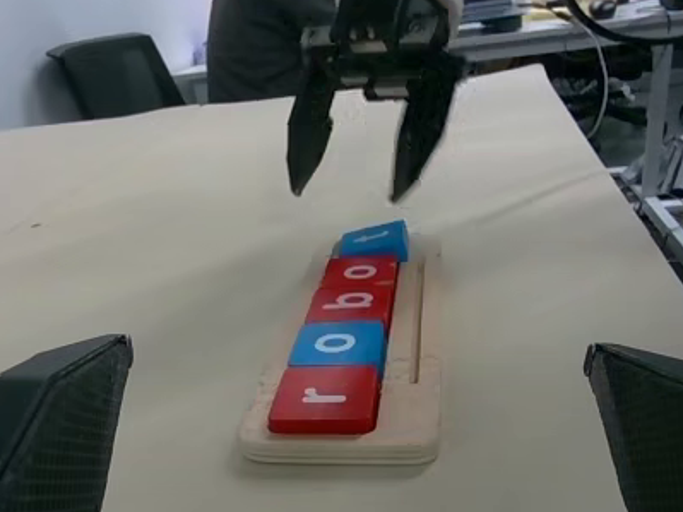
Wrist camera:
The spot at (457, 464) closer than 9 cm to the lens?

No.

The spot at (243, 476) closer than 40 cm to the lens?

Yes.

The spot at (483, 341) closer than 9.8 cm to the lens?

No.

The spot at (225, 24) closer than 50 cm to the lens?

No.

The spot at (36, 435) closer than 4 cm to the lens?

No.

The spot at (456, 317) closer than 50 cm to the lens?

Yes.

